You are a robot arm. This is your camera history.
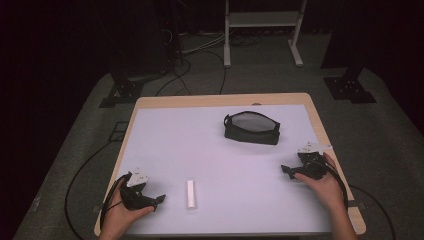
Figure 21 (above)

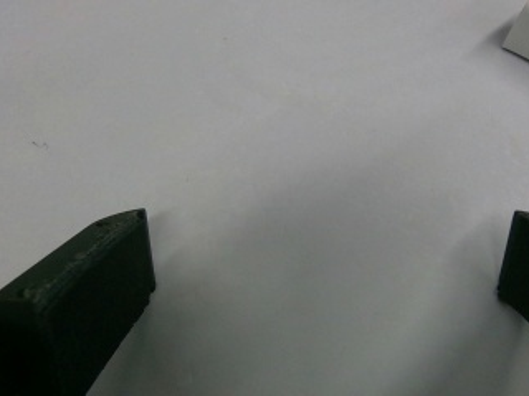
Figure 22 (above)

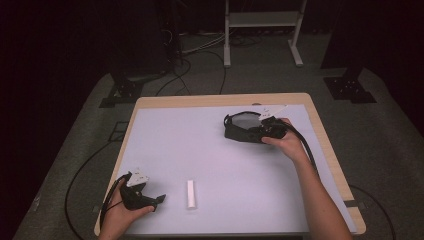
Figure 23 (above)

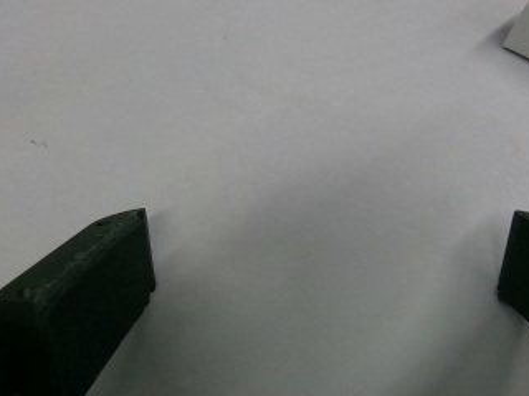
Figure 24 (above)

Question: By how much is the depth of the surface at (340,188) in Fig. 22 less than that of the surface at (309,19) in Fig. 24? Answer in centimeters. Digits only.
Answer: 3.4

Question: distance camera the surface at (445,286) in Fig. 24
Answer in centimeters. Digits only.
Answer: 9.4

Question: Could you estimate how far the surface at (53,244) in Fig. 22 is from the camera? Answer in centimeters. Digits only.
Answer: 11.1

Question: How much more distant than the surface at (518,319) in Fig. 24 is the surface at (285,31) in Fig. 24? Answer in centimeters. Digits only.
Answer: 5.4

